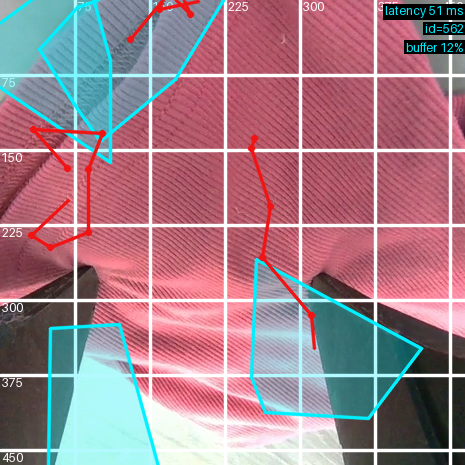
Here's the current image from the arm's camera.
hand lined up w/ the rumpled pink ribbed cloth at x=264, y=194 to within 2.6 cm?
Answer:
Nope.
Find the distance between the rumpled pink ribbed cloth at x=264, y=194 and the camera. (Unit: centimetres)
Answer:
Approximately 11.8 cm.
